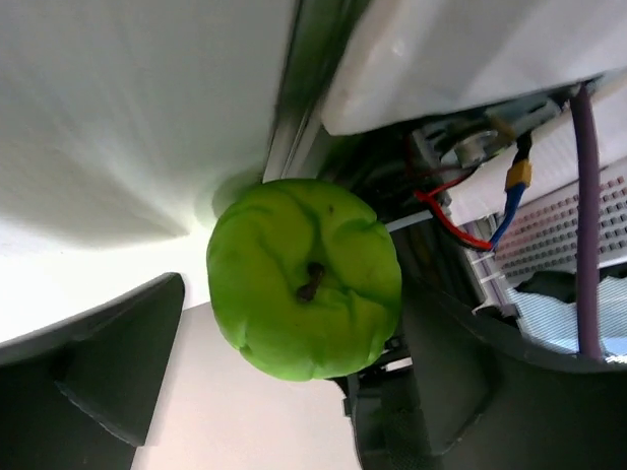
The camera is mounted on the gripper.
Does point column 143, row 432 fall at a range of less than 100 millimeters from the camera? yes
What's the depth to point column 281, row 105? Approximately 94 millimeters.
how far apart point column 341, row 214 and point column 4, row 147 About 81 millimeters apart.
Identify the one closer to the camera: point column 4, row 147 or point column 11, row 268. Point column 4, row 147 is nearer the lens.
